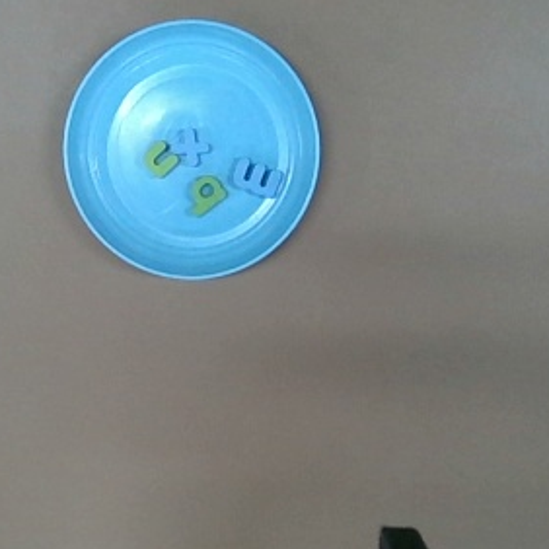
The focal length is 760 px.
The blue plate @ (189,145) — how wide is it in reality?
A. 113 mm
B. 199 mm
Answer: B.
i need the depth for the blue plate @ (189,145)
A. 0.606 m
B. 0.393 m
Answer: A.
